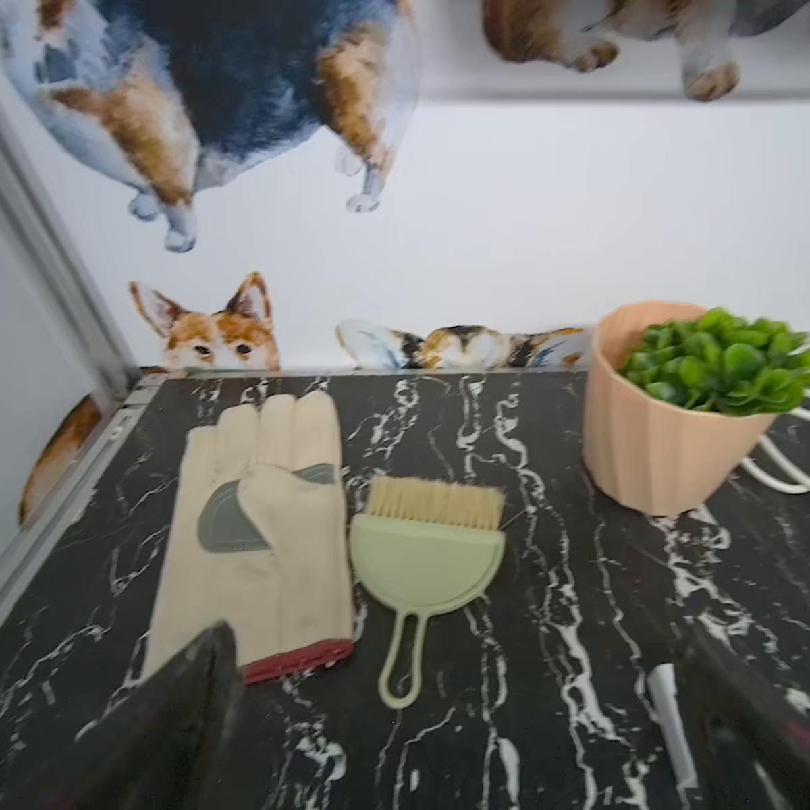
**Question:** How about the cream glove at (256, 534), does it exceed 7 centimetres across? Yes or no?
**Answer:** Yes

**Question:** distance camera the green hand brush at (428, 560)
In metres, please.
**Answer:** 0.337 metres

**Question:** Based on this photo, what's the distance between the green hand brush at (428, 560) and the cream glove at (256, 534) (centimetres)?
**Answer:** 13.3 centimetres

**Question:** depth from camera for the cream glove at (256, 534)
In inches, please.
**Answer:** 13.7 inches

